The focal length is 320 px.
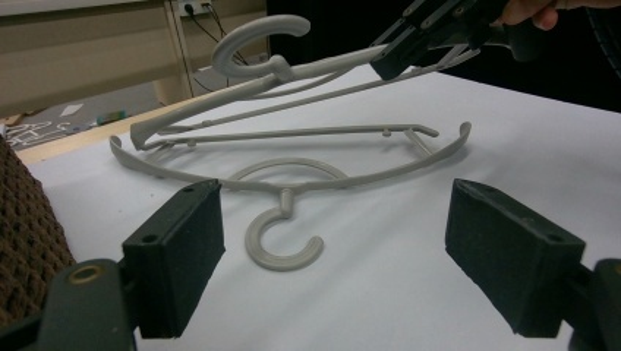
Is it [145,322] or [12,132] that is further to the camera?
[12,132]

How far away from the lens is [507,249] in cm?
7.6

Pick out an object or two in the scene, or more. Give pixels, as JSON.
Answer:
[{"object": "brown wicker basket", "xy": [30, 220]}]

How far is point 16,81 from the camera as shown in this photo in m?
1.18

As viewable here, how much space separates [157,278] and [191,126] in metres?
0.39

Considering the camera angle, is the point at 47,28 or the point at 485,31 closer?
the point at 485,31

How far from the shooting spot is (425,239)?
261 millimetres

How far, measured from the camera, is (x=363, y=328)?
201 mm

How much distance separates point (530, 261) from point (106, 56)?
164.0cm

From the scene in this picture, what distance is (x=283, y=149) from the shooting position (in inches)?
14.88

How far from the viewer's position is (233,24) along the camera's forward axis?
5.270 feet

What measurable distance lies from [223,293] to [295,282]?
51 mm

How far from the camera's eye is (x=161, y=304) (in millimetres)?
69

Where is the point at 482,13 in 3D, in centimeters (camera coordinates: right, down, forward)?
(11.6, -11.0, 21.3)

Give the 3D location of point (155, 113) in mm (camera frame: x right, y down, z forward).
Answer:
(-247, -99, 504)

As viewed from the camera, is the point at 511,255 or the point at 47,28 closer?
the point at 511,255

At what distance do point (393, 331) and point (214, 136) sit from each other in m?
0.29

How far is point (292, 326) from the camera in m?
0.20
